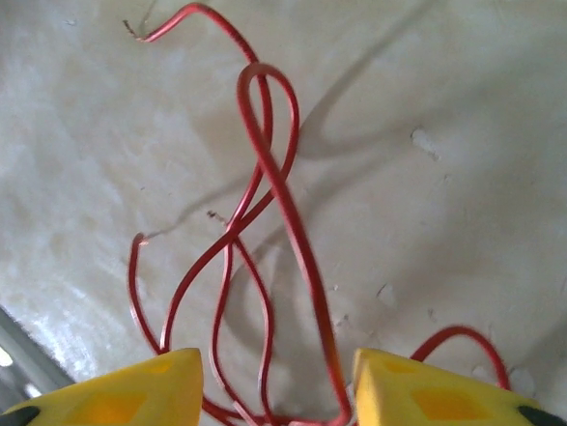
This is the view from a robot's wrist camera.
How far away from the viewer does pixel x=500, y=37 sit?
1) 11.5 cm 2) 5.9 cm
1) 11.5 cm
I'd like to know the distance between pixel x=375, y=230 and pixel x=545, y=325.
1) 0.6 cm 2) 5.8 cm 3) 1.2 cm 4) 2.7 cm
2) 5.8 cm
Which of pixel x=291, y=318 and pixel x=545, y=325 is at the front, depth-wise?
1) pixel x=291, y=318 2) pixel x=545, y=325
2) pixel x=545, y=325
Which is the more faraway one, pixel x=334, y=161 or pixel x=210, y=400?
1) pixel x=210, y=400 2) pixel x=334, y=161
1) pixel x=210, y=400
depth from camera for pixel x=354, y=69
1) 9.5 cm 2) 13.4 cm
2) 13.4 cm
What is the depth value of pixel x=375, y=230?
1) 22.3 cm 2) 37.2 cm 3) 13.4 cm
3) 13.4 cm
